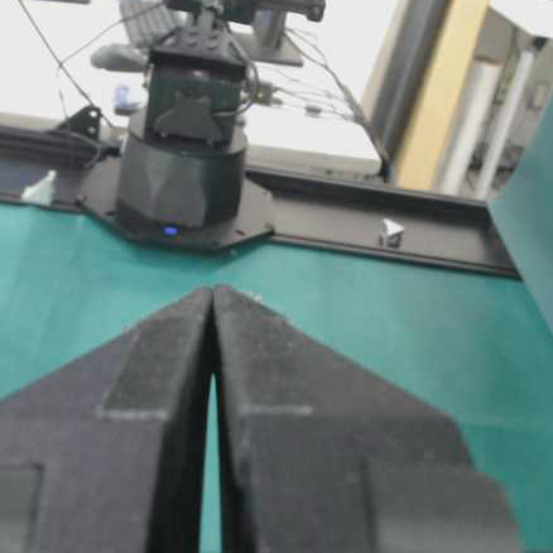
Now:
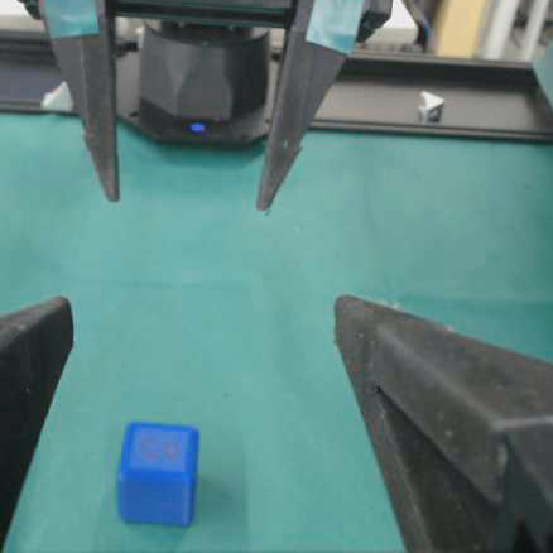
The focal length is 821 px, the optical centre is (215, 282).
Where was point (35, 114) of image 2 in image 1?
[15, 205]
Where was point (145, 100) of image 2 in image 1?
[122, 201]
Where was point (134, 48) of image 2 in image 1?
[115, 153]
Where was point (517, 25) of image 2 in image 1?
[472, 168]
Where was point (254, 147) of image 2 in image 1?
[223, 254]
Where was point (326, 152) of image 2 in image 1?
[291, 266]
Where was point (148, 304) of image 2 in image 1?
hidden
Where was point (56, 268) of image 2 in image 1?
[22, 353]
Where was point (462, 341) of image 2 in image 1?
on the gripper
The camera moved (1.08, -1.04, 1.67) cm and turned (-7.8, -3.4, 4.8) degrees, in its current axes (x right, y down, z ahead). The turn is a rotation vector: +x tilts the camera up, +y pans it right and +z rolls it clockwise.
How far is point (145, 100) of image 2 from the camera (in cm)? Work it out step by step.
Same point in image 1: (122, 201)
Lens distortion: small
Without the rotation = (122, 201) rotated by (7.8, 3.4, -4.8) degrees = (158, 93)
Parallax in x = 158 - 145 = 13 px
Pixels from centre = 158 - 215 = -57 px
Depth = (focal length * move right - pixels from centre * move ahead) / parallax = (821 * 1.08 - (-57) * 1.67) / 13 = (886.68 - (-95.19)) / 13 = 981.87 / 13 = 75.5 cm
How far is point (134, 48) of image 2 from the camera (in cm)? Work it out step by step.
Same point in image 1: (115, 153)
Lens distortion: small
Without the rotation = (115, 153) rotated by (7.8, 3.4, -4.8) degrees = (146, 44)
Parallax in x = 146 - 134 = 12 px
Pixels from centre = 146 - 215 = -69 px
Depth = (focal length * move right - pixels from centre * move ahead) / parallax = (821 * 1.08 - (-69) * 1.67) / 12 = (886.68 - (-115.23)) / 12 = 1001.91 / 12 = 83.5 cm
